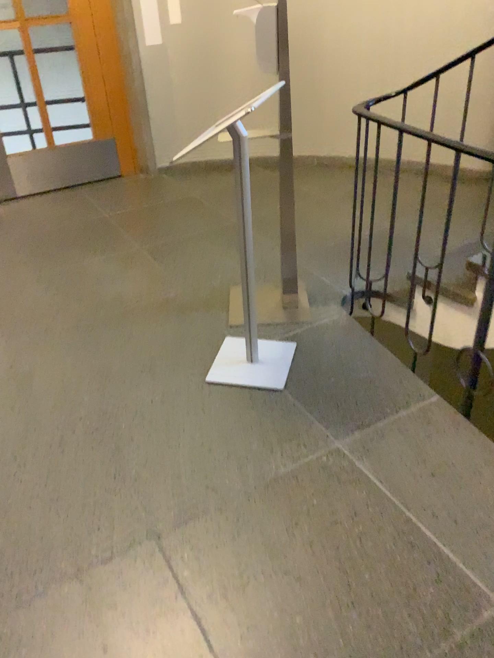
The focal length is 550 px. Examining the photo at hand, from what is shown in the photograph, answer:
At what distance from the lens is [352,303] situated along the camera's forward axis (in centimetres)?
247

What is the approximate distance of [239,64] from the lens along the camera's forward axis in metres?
4.26

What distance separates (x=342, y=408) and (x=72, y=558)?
3.47ft

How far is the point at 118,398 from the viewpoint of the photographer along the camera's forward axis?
220 cm

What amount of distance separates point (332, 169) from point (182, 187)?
1.29m

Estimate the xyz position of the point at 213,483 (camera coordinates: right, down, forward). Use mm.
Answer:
(-106, 531, 1798)

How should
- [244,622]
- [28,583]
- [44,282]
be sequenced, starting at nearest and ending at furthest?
[244,622] < [28,583] < [44,282]

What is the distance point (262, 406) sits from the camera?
2.11 meters

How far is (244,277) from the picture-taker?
2053 millimetres

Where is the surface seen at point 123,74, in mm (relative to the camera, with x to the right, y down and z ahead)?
(-942, -1906, 4211)

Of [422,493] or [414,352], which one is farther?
[414,352]

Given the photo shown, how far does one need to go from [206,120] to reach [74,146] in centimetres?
108

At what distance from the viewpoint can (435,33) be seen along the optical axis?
12.4 ft

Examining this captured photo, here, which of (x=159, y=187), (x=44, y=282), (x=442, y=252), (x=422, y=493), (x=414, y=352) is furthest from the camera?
(x=159, y=187)

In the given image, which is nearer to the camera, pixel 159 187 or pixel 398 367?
pixel 398 367

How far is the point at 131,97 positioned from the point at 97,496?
347cm

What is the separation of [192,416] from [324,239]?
5.64 feet

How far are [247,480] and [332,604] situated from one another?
1.58 feet

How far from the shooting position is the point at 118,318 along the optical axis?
272 centimetres

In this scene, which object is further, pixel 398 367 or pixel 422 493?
pixel 398 367

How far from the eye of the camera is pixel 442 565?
1501mm

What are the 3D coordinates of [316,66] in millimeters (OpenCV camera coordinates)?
(546, -1976, 4234)

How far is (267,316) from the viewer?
8.55ft
